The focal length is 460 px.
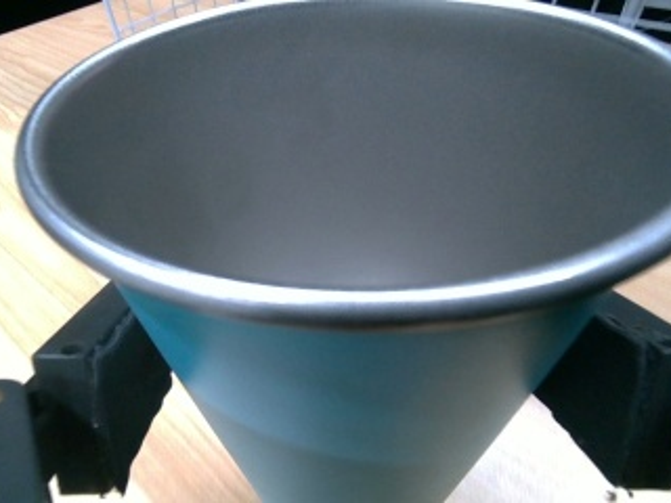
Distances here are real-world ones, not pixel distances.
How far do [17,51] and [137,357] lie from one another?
0.543 meters

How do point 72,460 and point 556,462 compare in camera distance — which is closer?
point 72,460

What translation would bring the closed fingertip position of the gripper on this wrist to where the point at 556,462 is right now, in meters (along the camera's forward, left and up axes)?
(0.056, -0.078, -0.069)

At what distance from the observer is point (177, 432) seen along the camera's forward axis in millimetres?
173

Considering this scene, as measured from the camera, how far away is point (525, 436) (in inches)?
6.88

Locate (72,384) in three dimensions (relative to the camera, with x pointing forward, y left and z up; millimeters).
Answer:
(60, 36, -18)

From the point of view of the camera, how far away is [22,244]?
0.815ft

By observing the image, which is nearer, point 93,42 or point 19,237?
point 19,237

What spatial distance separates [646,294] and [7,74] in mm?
536

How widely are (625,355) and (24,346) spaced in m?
0.229

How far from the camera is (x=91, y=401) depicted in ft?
0.197

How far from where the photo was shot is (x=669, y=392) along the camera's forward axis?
0.065 m

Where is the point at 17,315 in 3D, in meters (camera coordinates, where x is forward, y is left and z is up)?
(0.213, 0.156, -0.032)

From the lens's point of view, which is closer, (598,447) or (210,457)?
(598,447)

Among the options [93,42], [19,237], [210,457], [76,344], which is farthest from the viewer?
[93,42]

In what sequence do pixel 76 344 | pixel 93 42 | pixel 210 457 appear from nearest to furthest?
1. pixel 76 344
2. pixel 210 457
3. pixel 93 42

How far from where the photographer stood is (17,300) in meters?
0.219

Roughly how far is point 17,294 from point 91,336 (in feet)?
0.668

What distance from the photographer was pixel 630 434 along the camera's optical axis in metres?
0.067

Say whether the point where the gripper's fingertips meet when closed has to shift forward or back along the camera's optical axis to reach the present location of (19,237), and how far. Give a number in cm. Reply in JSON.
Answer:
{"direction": "forward", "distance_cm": 13.9}

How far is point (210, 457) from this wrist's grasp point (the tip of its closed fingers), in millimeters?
101

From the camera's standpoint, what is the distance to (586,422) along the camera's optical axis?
7.4cm

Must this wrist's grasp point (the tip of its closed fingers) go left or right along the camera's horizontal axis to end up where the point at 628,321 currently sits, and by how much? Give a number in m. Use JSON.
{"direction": "right", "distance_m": 0.043}

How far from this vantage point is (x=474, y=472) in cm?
16.5

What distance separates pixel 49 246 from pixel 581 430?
0.267 metres

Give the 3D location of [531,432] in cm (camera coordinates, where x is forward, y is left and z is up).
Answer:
(17.6, -7.3, -6.8)
